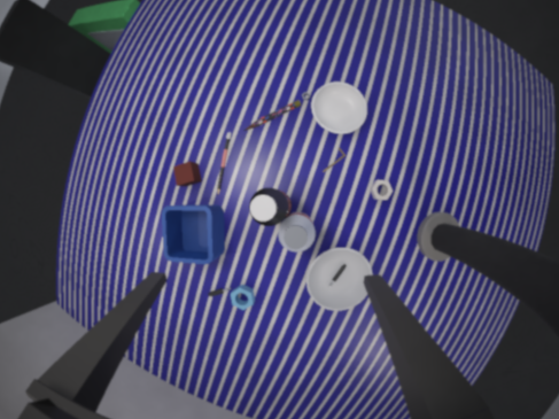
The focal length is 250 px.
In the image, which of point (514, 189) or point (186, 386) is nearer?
point (514, 189)

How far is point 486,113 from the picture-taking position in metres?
0.377

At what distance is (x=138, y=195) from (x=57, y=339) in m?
0.466

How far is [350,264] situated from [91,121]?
26.45 inches

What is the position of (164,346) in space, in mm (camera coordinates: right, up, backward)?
(-262, -312, -470)

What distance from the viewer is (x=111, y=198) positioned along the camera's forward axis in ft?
1.534

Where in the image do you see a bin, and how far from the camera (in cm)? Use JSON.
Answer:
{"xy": [193, 233], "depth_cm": 44.6}

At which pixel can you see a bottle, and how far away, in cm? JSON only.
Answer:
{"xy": [268, 207], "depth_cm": 28.8}

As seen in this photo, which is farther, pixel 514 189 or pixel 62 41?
pixel 62 41

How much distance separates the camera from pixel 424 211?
1.326 feet

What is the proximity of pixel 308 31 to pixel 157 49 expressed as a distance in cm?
33.9

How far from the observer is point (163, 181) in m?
0.452

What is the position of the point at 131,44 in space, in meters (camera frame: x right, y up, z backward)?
(-0.371, 0.413, -0.451)

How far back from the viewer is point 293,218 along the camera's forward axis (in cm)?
34.0

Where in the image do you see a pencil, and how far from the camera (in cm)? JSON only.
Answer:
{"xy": [223, 163], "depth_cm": 43.1}

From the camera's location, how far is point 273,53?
0.419m

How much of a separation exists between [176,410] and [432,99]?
856mm

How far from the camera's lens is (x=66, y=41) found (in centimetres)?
83.3

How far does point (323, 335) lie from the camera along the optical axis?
432mm

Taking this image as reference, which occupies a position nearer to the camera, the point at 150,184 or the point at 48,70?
the point at 150,184

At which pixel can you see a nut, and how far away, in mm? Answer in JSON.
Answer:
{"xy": [385, 185], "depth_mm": 399}

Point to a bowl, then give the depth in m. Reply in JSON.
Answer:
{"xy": [346, 282], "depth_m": 0.420}
